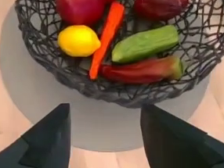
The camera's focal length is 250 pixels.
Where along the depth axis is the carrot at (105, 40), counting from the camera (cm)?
41.9 cm.

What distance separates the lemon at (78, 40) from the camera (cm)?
39.4 cm.

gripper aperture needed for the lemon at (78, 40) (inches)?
2.7 in.

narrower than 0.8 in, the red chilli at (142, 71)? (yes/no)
No.

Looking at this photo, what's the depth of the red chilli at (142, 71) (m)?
0.387 m.

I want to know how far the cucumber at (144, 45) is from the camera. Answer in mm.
404 mm.

